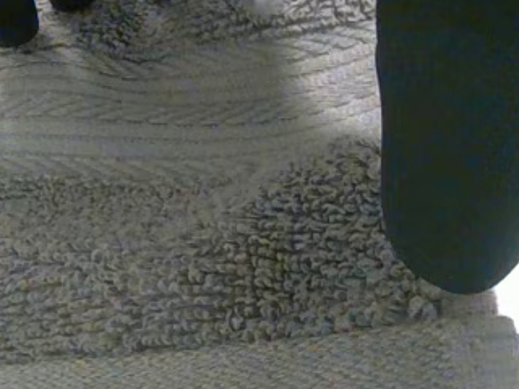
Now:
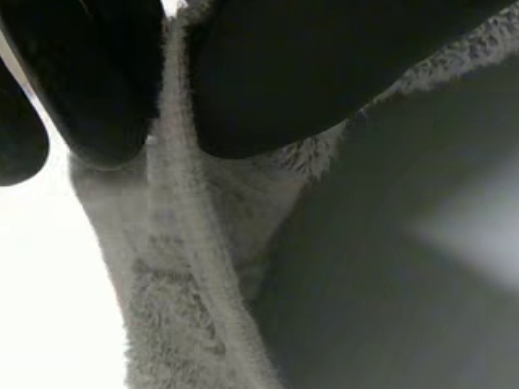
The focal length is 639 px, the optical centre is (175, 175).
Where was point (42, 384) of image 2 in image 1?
out of view
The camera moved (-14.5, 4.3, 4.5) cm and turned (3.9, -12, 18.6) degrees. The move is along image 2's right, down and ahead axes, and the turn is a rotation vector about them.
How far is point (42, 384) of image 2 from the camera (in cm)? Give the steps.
Match in image 1: out of view, so can't triangulate
Depth ≈ 27.1 cm
